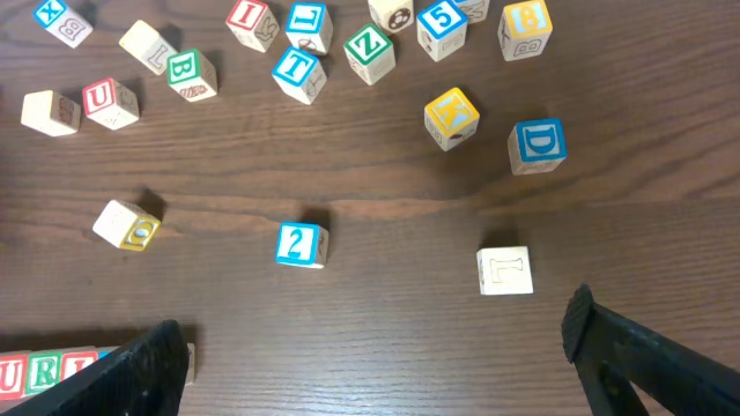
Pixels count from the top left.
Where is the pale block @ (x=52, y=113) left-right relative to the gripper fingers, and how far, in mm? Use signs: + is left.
285

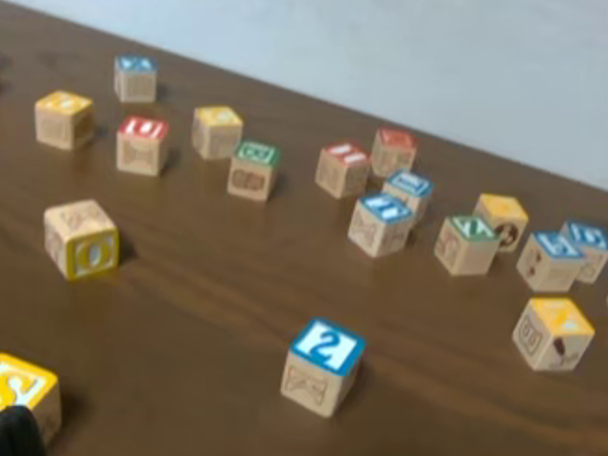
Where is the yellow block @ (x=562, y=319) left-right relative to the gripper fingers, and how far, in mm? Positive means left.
-129

